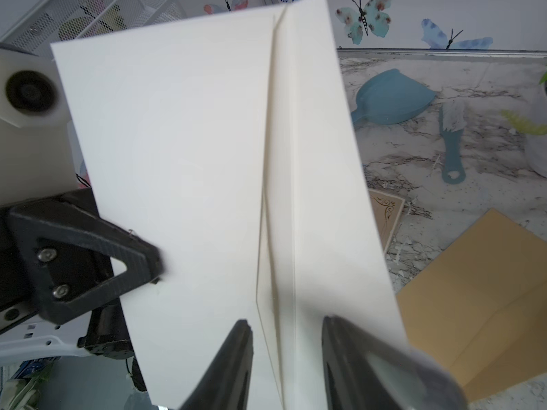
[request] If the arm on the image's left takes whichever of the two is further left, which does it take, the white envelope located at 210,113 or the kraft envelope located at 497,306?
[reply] The white envelope
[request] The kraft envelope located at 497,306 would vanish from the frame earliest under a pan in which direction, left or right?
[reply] Left
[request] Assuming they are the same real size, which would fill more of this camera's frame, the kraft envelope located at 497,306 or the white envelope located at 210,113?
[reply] The white envelope
